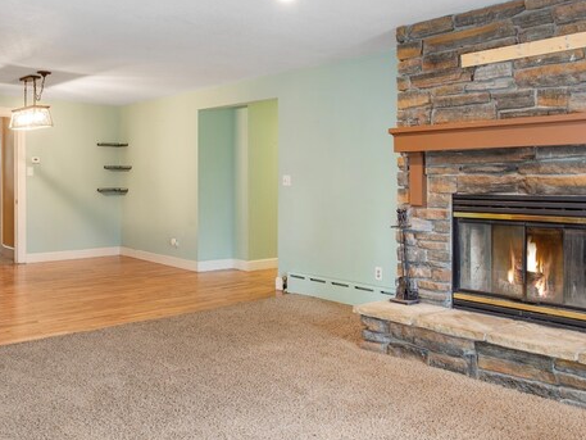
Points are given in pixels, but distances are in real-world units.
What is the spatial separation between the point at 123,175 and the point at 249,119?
2.50 m

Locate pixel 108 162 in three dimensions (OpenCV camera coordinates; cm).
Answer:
(-284, -89, 889)

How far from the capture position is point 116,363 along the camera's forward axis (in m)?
3.69

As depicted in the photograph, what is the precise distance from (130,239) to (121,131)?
65.5 inches

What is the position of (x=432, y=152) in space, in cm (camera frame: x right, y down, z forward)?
(99, -48, 427)

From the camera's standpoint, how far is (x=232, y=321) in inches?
192

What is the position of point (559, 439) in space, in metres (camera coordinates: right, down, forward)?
(1.20, 0.99, 2.73)

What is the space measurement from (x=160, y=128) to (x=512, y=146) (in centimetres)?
549

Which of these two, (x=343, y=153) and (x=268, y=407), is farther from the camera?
(x=343, y=153)

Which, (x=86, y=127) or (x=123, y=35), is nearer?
(x=123, y=35)

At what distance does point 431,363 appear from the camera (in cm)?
377

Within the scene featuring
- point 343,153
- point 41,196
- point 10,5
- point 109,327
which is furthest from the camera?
point 41,196

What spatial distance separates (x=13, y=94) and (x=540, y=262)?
6.84 metres

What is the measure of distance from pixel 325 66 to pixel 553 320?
321 cm

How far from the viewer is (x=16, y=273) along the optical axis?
7.22m

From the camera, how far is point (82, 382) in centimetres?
332

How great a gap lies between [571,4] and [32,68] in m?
4.94

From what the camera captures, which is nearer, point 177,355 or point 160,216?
point 177,355

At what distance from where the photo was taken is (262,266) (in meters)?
7.88

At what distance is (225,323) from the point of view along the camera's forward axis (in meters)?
4.78

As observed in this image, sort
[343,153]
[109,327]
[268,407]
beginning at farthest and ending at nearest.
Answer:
[343,153] > [109,327] > [268,407]

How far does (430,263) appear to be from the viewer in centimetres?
427

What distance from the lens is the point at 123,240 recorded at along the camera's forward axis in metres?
9.03
